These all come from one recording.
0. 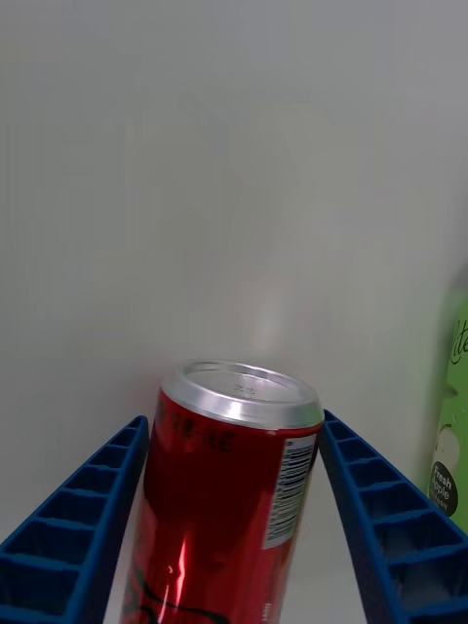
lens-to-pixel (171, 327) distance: 14.3 centimetres.
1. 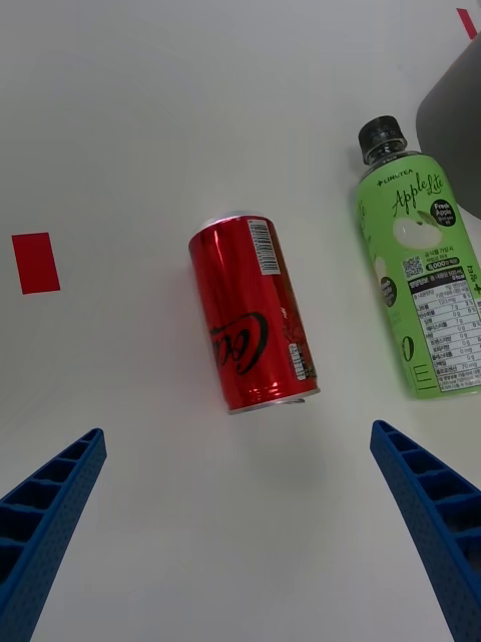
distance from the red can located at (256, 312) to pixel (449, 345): 12.6 centimetres.
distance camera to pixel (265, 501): 22.6 centimetres.
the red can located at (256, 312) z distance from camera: 20.0 centimetres.
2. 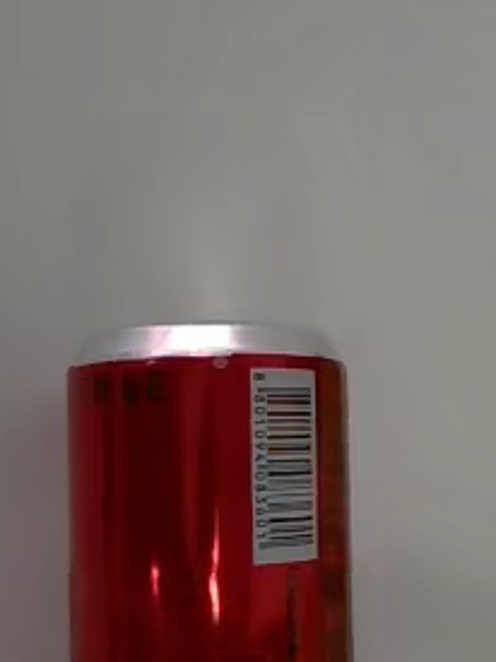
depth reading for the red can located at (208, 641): 14.9 centimetres.
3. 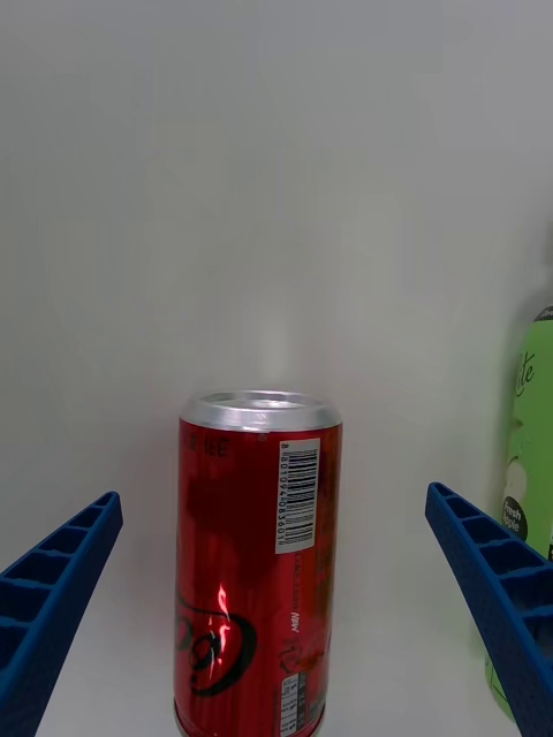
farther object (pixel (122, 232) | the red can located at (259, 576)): Pixel (122, 232).
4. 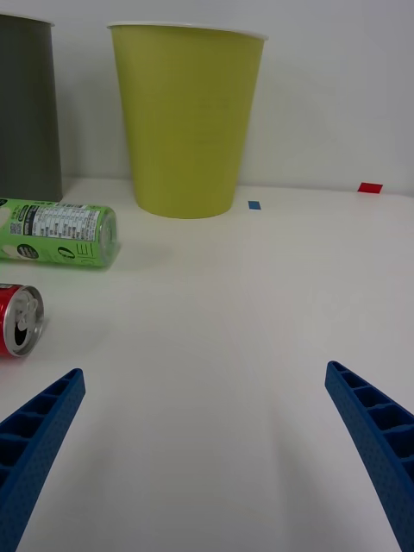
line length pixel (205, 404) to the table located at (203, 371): 3.0 centimetres.
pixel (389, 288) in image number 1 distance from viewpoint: 27.0 centimetres.
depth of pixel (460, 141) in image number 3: 19.1 centimetres.
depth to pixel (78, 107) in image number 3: 15.2 centimetres.
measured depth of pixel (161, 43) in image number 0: 13.0 centimetres.
